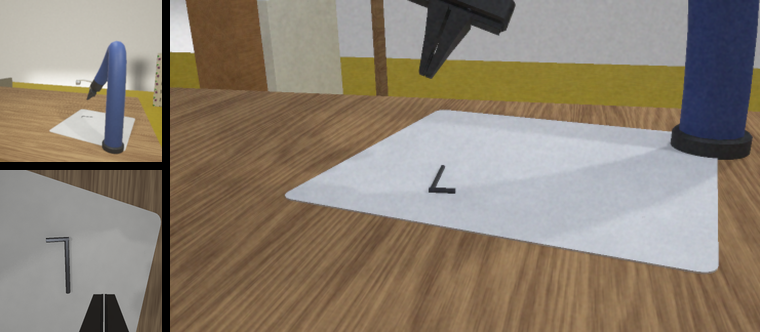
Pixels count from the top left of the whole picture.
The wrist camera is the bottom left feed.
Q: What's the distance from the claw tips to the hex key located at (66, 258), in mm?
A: 106 millimetres
